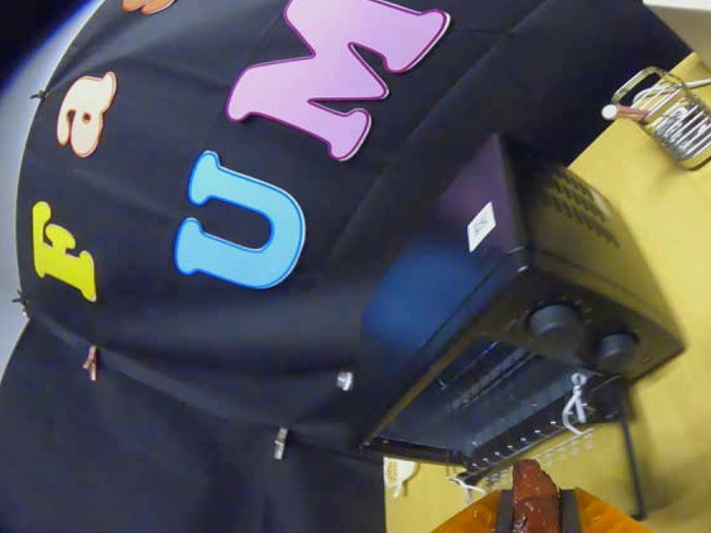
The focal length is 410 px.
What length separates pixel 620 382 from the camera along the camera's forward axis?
277 mm

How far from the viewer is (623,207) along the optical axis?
438 millimetres

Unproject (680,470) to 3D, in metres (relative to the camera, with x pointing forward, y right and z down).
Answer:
(0.206, 0.236, 0.181)

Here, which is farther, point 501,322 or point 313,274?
point 313,274

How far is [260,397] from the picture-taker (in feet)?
3.79

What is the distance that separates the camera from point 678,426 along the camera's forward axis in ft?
0.76

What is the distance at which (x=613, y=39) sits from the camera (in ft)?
1.68

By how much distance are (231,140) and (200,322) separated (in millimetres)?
541

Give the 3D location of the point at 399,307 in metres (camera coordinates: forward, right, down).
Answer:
(0.414, 0.044, 0.047)

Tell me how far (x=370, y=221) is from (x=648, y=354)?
632 mm

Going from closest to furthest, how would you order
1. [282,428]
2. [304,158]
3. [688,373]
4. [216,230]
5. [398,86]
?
1. [688,373]
2. [398,86]
3. [304,158]
4. [216,230]
5. [282,428]

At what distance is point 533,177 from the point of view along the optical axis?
327mm

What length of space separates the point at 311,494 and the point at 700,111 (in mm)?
1176

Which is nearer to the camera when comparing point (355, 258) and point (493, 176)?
point (493, 176)

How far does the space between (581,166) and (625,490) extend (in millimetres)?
571

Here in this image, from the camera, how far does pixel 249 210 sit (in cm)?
86.4

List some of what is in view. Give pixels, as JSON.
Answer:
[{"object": "food", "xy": [534, 515]}]

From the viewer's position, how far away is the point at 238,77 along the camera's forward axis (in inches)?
27.67
